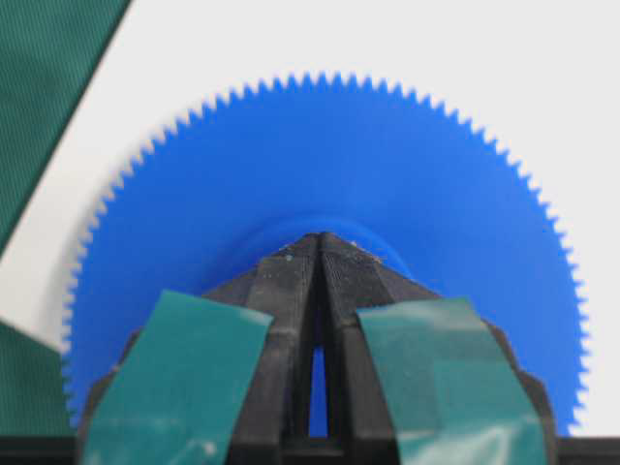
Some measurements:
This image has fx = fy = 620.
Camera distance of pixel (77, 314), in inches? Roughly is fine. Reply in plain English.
The z-distance from the camera to pixel (77, 314) is 7 inches.
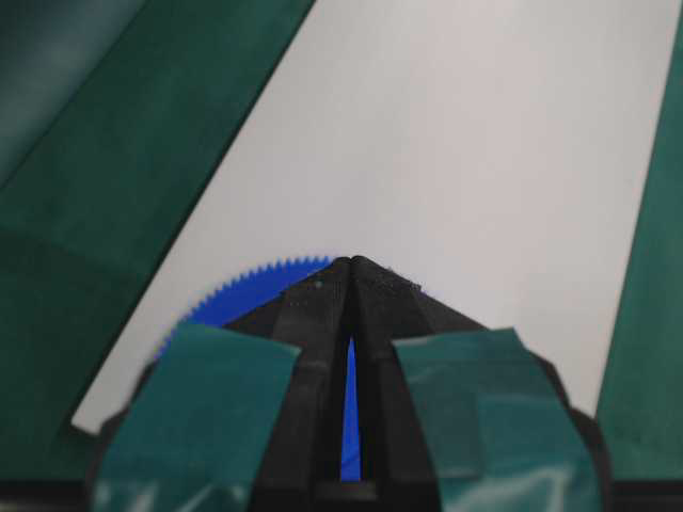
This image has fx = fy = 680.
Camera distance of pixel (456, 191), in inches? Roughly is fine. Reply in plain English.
The z-distance from the camera to pixel (456, 191) is 15 inches.
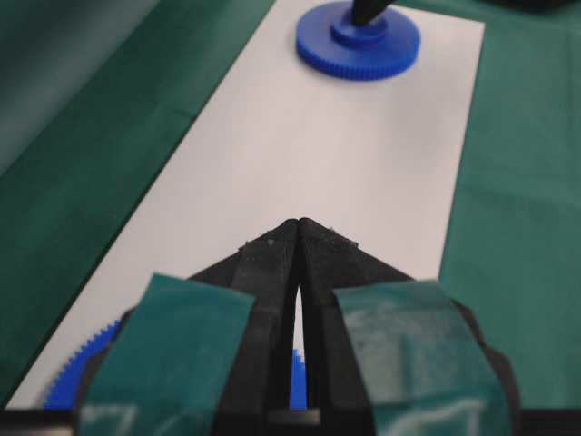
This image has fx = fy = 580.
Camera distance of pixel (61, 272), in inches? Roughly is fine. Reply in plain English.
The z-distance from the camera to pixel (61, 272) is 17 inches.
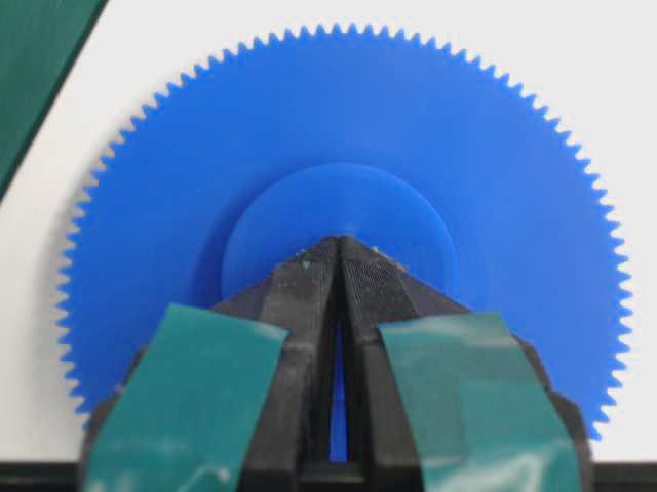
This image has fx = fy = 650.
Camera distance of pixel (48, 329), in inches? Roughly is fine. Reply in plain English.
The z-distance from the camera to pixel (48, 329) is 7 inches.
